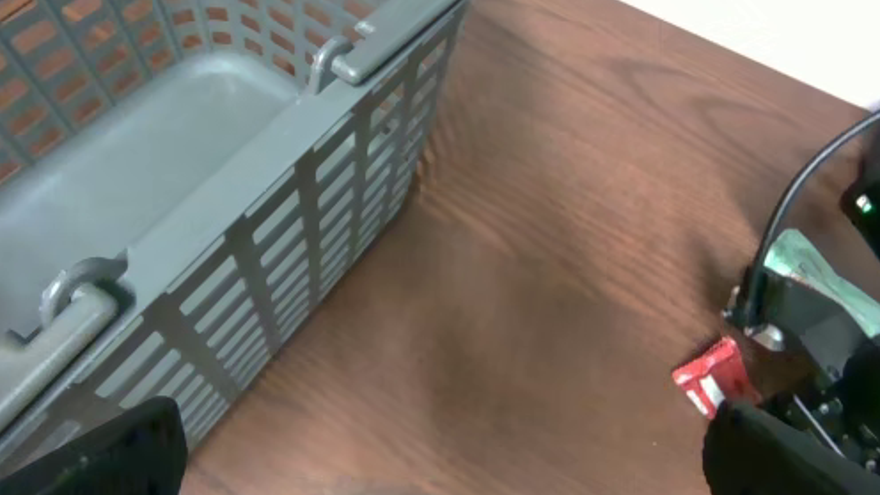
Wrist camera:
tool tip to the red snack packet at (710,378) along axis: 26.4 cm
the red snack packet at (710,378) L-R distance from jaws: right by 20.0 cm
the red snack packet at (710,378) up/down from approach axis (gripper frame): down by 21.7 cm
